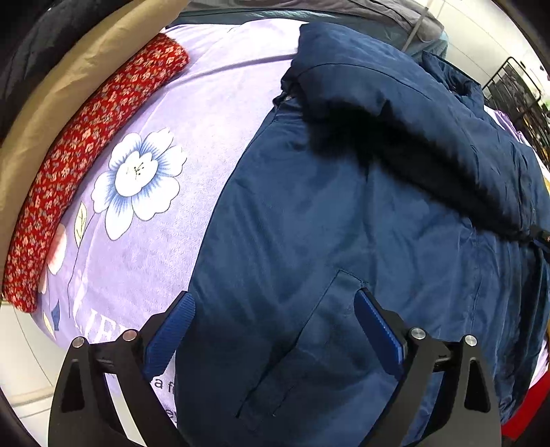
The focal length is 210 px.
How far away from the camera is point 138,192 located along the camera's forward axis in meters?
0.198

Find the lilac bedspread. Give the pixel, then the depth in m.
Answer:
[206, 103], 0.222 m

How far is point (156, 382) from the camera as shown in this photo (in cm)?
13.7

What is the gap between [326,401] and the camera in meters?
0.127

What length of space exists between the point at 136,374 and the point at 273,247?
12.6cm

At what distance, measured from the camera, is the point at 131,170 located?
0.675 feet

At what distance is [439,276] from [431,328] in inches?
2.05

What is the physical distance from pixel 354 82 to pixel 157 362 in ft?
0.682

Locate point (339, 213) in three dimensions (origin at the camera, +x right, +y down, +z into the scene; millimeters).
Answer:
(54, -14, 168)

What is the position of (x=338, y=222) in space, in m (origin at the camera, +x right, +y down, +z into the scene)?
(0.052, -0.006, 0.166)

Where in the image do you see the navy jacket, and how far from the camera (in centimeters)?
[344,241], 16.3 centimeters

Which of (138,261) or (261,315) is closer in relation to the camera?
(261,315)

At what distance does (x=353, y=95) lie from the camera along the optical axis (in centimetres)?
12.6

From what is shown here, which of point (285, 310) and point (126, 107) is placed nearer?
point (285, 310)

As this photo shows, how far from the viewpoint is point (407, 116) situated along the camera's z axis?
0.122 m

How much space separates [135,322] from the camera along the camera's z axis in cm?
16.0

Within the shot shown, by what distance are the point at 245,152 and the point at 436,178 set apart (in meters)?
0.192

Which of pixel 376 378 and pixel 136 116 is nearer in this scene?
pixel 376 378

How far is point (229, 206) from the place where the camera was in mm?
162
